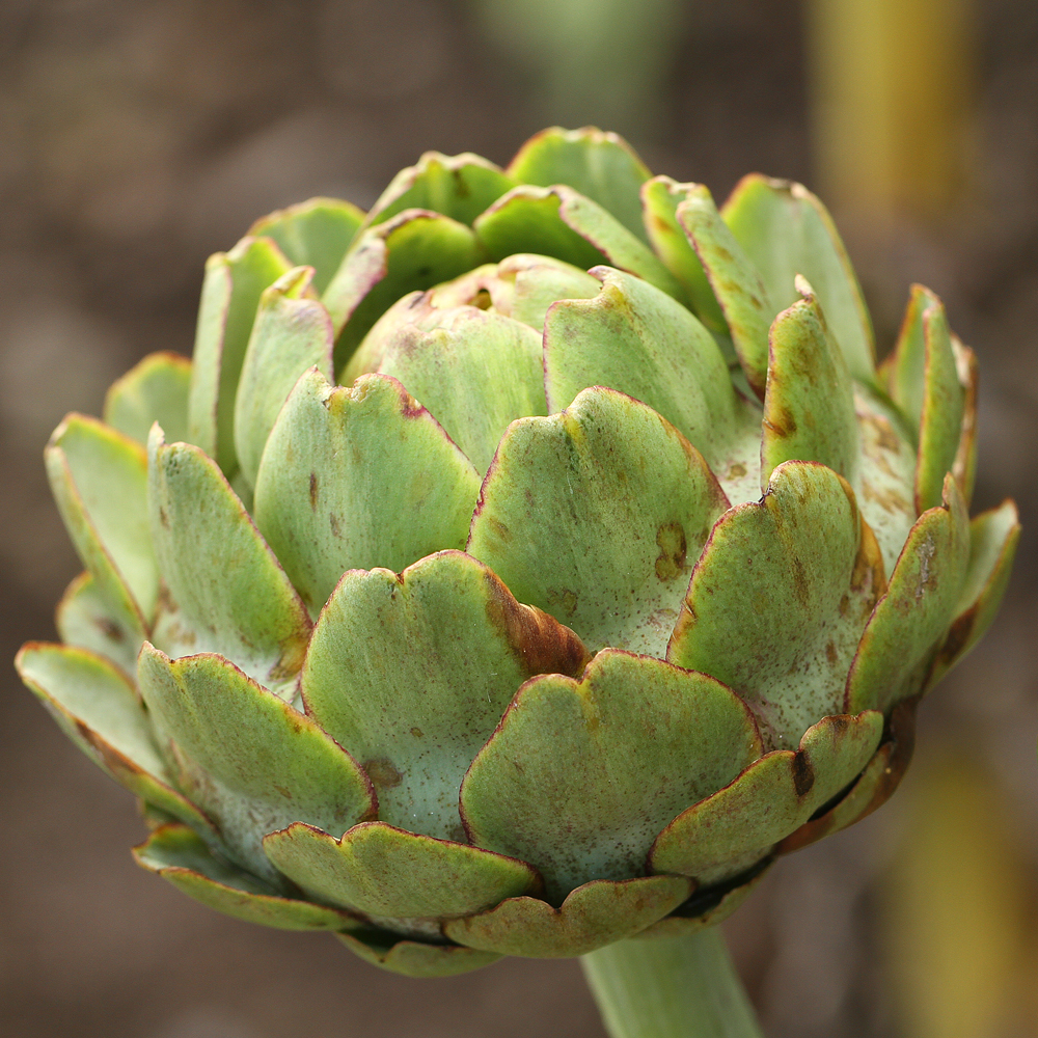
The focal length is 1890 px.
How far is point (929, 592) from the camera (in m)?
0.18
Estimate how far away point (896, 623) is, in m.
0.18
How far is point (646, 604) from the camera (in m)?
0.18
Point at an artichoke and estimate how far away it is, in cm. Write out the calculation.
Position in the image: (519, 557)
Edge pixels: (47, 703), (970, 419)
Size in pixels = sqrt((970 - 47)^2 + (703 - 419)^2) = 966 px
Actual size: about 9.6 cm
Depth = focal length * actual size / size in pixels = 1890 * 9.6 / 966 = 18.8 cm
